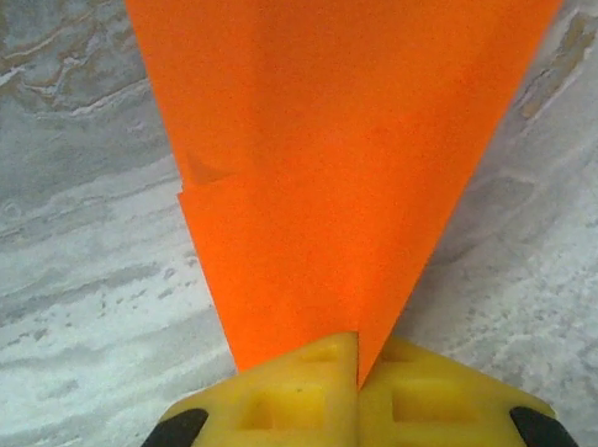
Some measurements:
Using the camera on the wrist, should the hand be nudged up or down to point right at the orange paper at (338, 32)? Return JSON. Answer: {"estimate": "up"}
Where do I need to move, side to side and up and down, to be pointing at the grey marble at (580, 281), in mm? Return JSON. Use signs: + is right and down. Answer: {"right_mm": 43, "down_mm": -13}
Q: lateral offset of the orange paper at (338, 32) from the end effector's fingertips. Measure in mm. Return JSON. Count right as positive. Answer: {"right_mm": -4}
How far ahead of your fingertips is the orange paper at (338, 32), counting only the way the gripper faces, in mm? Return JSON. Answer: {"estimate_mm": 27}
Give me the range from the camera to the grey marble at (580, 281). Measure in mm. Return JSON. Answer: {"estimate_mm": 93}
